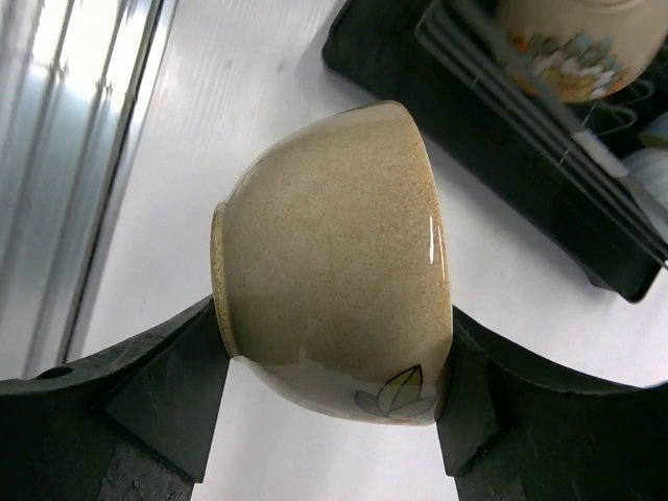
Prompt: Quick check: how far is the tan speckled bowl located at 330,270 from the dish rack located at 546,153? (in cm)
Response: 32.4 centimeters.

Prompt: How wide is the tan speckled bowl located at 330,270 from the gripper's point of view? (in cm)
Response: 6.4 centimeters.

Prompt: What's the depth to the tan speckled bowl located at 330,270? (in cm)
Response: 10.2 centimeters.

